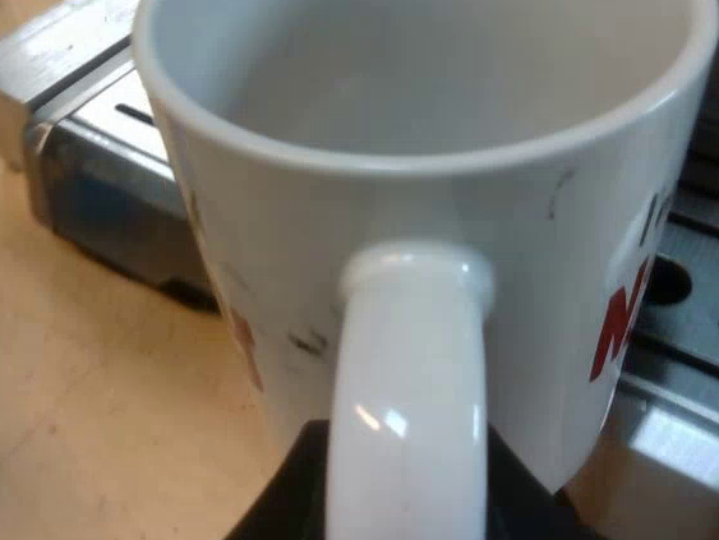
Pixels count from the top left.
Prompt: Determine whether the wooden table @ <78, 359> or the white mug @ <433, 193> is closer to the camera.
Response: the white mug

Prompt: Tell me the distance from the viewpoint to pixel <293, 382>. Give it in centimetres.
Response: 12.9 cm

Prompt: Need the camera-distance difference: pixel <40, 208> minus pixel <285, 489>. Give it in centimetres.
Response: 23.7 cm

Prompt: whether pixel <226, 466> is farther from the viewer than pixel <570, 106>
Write 1 for yes and 0 for no.
Response: 1

Prompt: Are the camera and pixel <618, 460> separated by more than 30 cm? Write 1 for yes and 0 for no.
Response: 0

Prompt: What's the range from the camera to pixel <188, 531>? Give it in centimetres.
Response: 24.6 cm

